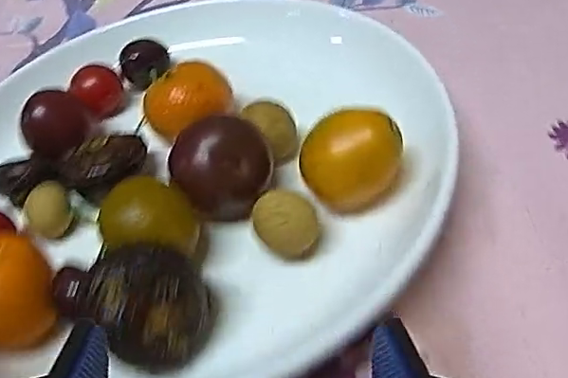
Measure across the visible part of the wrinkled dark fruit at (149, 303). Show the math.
Real span ≈ 4.3 cm
Edges: (110, 251), (191, 358)
Span in pixels = √((191 − 110)² + (358 − 251)²) = 134 px
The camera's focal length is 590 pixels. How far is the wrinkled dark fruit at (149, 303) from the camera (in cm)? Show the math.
Distance from the camera = focal length × real span ÷ span in pixels = 590 × 4.3 ÷ 134 = 18.9 cm
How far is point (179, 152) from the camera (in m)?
0.227
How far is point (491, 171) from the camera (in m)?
0.231
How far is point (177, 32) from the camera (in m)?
0.335
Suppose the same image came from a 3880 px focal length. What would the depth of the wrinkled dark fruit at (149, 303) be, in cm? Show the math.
Distance from the camera = focal length × real span ÷ span in pixels = 3880 × 4.3 ÷ 134 = 124.5 cm
